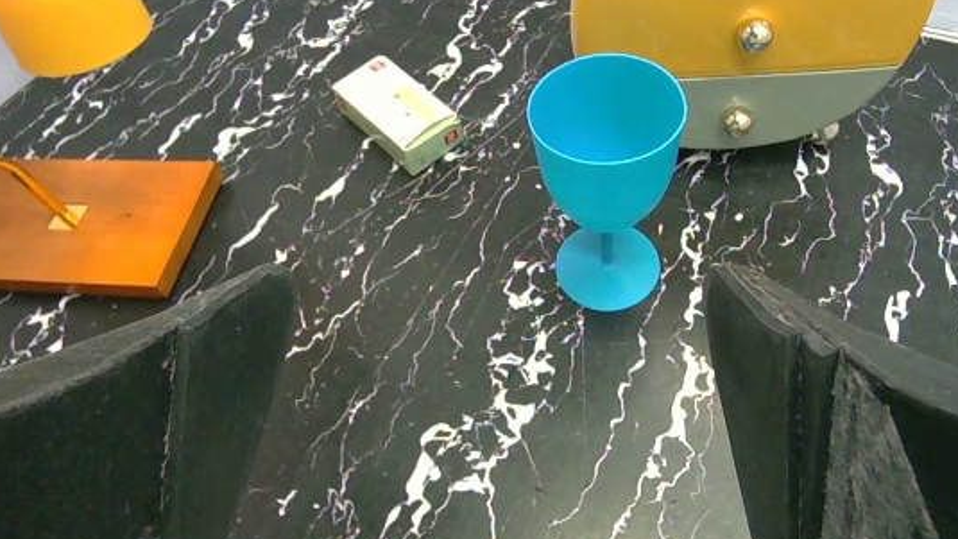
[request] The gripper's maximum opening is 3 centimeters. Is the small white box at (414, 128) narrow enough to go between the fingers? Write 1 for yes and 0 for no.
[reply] 0
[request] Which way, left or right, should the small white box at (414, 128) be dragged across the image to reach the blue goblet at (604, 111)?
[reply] Right.
